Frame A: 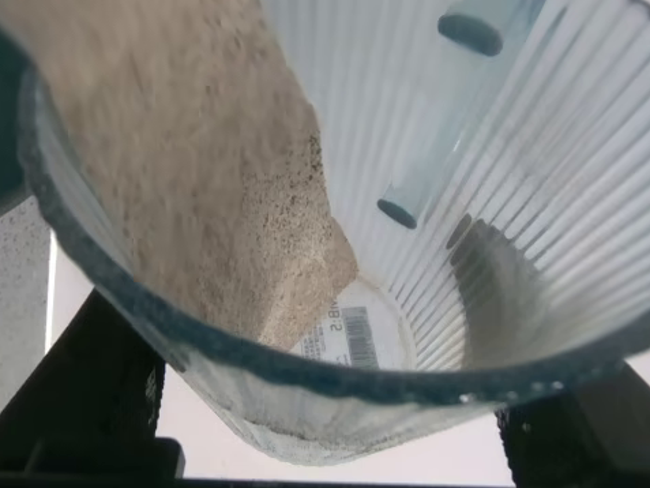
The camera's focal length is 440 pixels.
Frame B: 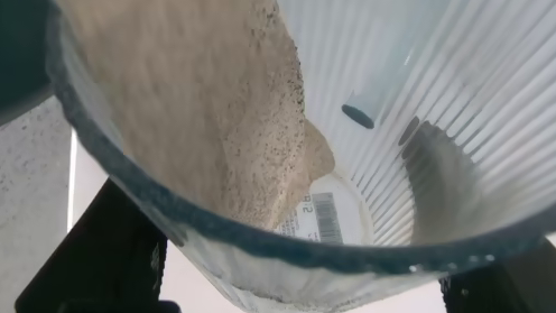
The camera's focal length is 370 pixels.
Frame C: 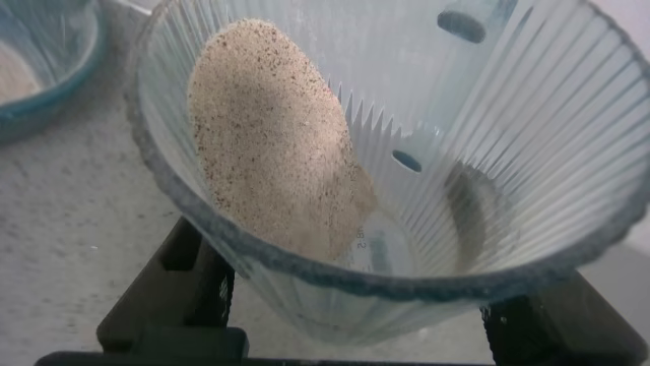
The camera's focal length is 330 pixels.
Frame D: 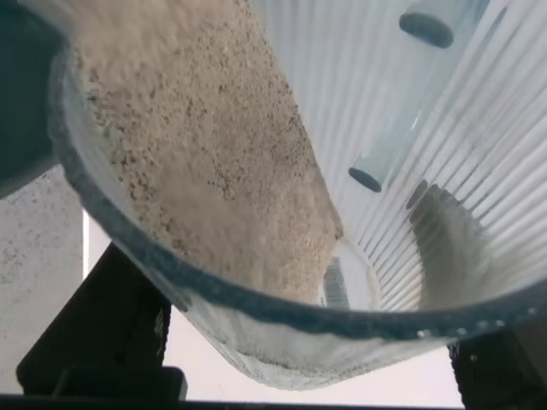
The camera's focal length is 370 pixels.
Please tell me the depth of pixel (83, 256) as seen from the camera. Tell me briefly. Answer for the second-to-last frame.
Looking through the camera, pixel (83, 256) is about 202 millimeters away.
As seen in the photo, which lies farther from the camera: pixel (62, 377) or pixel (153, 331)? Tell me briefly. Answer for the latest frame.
For pixel (62, 377) versus pixel (153, 331), the deeper object is pixel (153, 331).
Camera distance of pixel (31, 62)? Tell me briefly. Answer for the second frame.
Pixel (31, 62) has a depth from the camera of 94 millimeters.
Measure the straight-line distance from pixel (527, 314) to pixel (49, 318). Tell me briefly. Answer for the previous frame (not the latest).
distance from pixel (527, 314) to pixel (49, 318) is roughly 233 millimeters
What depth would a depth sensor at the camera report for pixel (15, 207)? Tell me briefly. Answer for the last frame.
In camera coordinates, pixel (15, 207) has a depth of 235 millimeters.
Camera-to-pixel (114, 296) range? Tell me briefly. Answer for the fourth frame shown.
The distance between the lens and pixel (114, 296) is 78 millimeters.
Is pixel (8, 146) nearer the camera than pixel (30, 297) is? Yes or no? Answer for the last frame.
Yes.
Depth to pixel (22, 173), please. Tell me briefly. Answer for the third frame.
Pixel (22, 173) has a depth from the camera of 201 millimeters.
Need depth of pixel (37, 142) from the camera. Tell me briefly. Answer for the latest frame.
Relative to the camera, pixel (37, 142) sits at a depth of 96 millimeters.
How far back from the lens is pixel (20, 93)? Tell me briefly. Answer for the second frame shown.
Along the camera's viewing axis, pixel (20, 93) is 91 millimeters out.
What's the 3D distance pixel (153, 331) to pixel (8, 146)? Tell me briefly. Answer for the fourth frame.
Pixel (153, 331) and pixel (8, 146) are 59 millimeters apart.
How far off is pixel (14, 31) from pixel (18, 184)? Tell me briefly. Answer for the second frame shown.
Pixel (18, 184) and pixel (14, 31) sit about 232 millimeters from each other.
